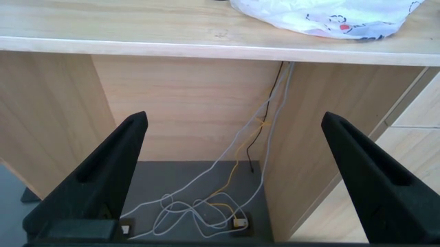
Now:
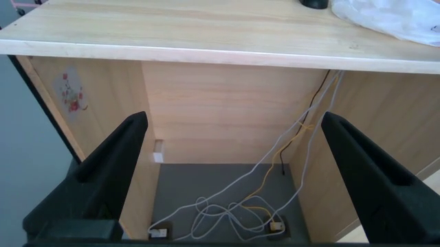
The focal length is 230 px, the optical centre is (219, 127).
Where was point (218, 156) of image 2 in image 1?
[186, 153]
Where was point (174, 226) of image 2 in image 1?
[137, 223]
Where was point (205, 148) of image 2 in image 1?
[171, 145]
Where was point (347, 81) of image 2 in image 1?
[297, 75]
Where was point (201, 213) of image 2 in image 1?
[165, 210]
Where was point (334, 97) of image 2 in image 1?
[287, 91]
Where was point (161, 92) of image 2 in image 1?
[117, 89]
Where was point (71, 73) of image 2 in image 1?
out of view
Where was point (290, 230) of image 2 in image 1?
[253, 227]
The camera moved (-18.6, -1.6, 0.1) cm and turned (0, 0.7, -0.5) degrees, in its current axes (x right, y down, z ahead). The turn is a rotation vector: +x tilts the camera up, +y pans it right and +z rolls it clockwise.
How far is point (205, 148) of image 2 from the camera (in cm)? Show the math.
Same point in image 1: (171, 145)
Lens distortion: small
Corrected for the turn = (171, 145) rotated by (0, -0.7, 0.5) degrees = (168, 145)
Parallax in x = 168 − 205 = -37 px
Pixels from centre = 168 − 219 = -51 px
Depth = (focal length × move right − pixels from centre × move ahead) ÷ parallax = (230 × (-18.6) − (-51) × 0.1) ÷ (-37) = (-4278 − (-5.1)) ÷ (-37) = -4272.9 ÷ (-37) = 115.5 cm
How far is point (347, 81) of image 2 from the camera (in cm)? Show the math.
Same point in image 1: (297, 75)
Lens distortion: small
Corrected for the turn = (297, 75) rotated by (0, -0.7, 0.5) degrees = (294, 76)
Parallax in x = 294 − 347 = -53 px
Pixels from centre = 294 − 219 = 75 px
Depth = (focal length × move right − pixels from centre × move ahead) ÷ parallax = (230 × (-18.6) − 75 × 0.1) ÷ (-53) = (-4278 − 7.5) ÷ (-53) = -4285.5 ÷ (-53) = 80.9 cm
